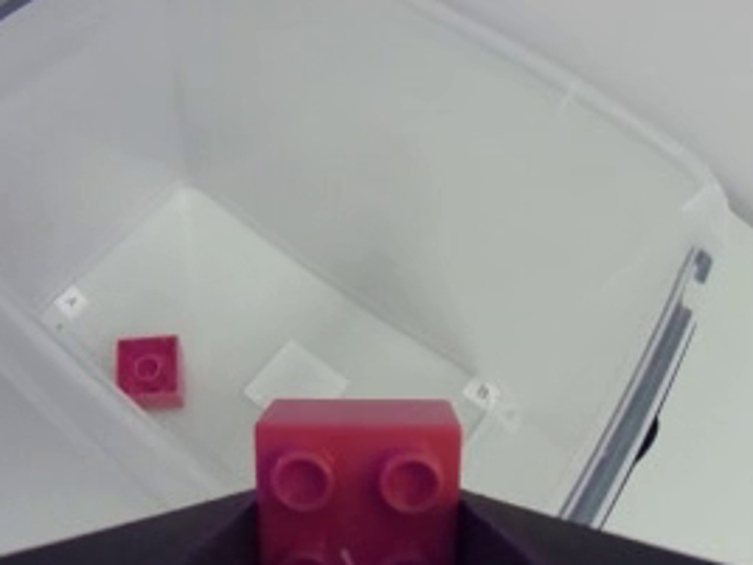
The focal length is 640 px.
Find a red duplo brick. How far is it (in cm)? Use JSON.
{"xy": [150, 369], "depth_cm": 30.5}
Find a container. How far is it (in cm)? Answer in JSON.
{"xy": [212, 147], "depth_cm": 33.9}
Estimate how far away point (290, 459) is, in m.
0.09
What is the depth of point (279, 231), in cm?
35.4
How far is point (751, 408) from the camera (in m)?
0.36
